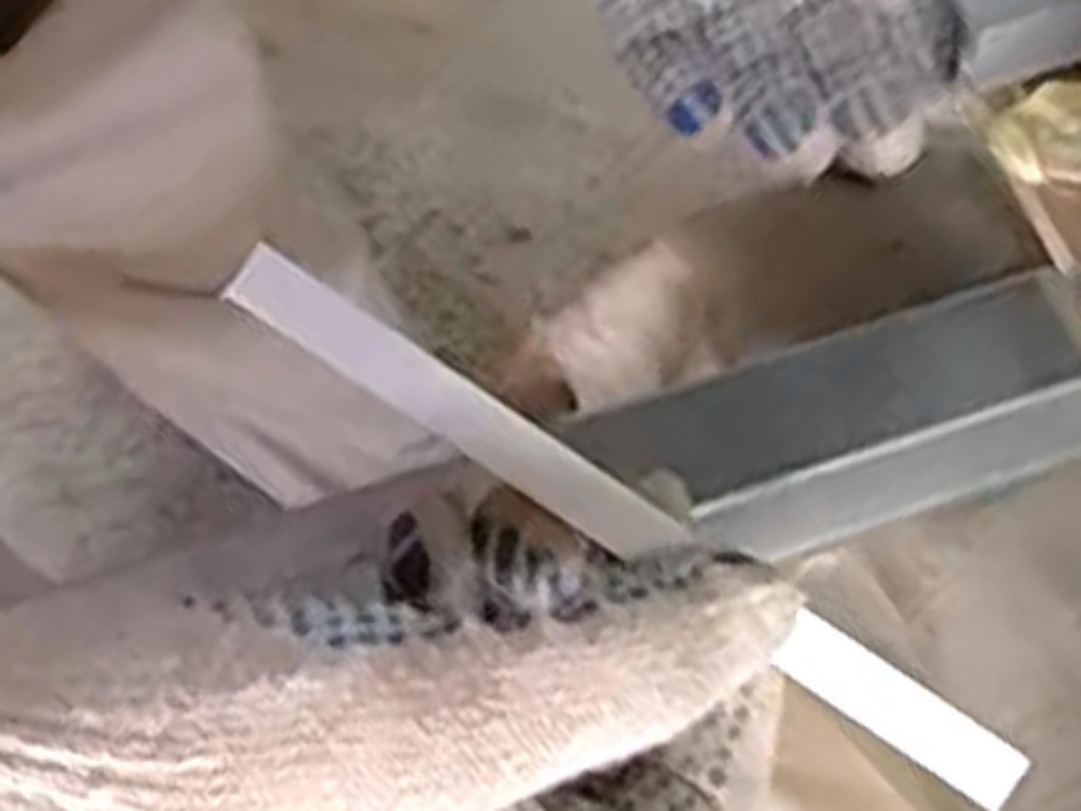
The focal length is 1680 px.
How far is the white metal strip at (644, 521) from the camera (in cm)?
29.0
